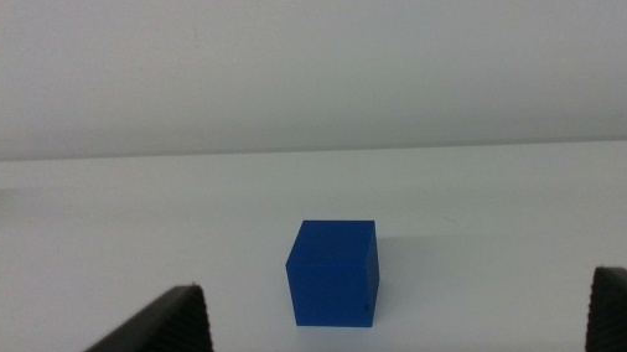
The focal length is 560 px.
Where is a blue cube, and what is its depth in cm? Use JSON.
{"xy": [333, 273], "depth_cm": 34.0}
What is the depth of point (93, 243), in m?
0.452
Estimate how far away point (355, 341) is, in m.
0.348
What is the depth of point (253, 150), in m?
0.670
